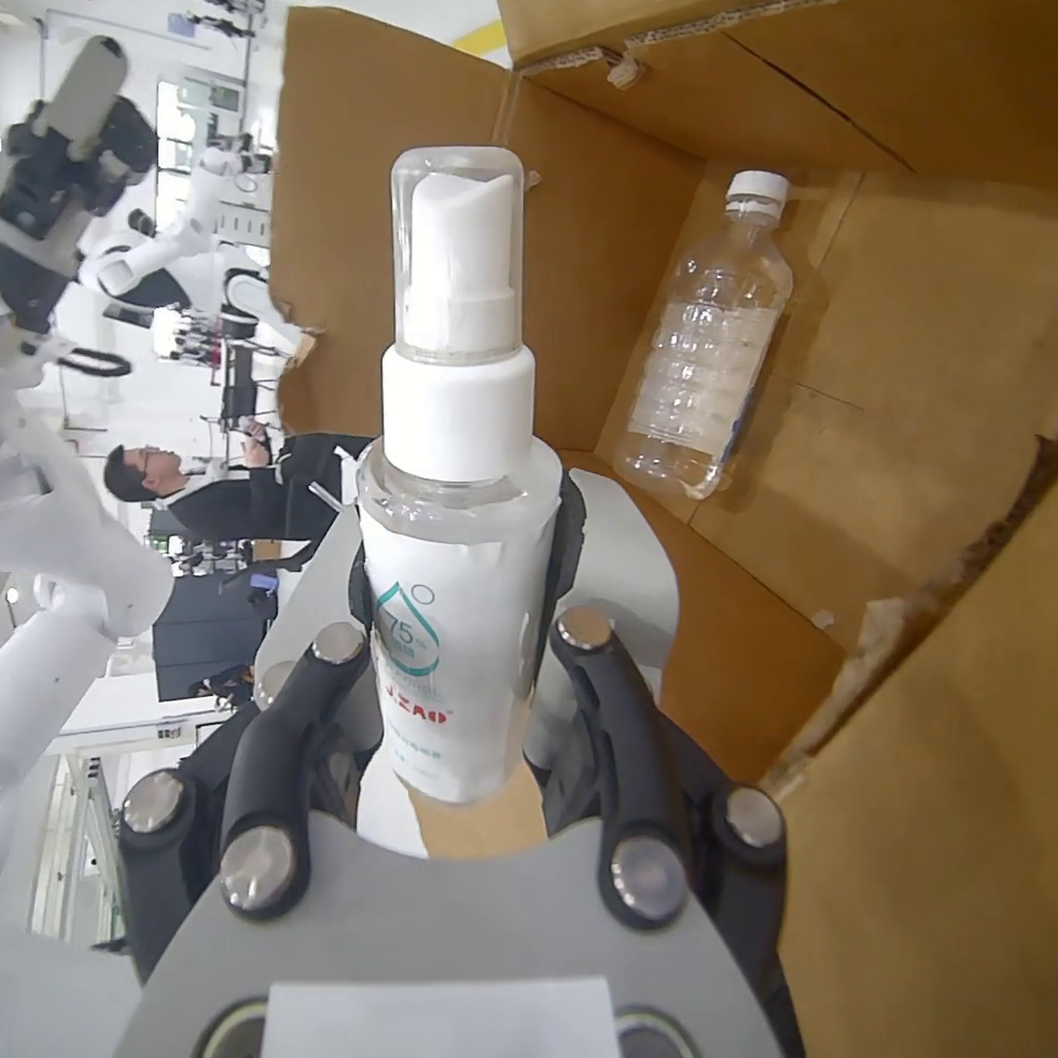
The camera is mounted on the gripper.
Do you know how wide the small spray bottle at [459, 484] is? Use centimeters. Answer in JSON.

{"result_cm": 3.8}

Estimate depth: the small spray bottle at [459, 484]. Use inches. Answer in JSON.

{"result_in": 3.6}

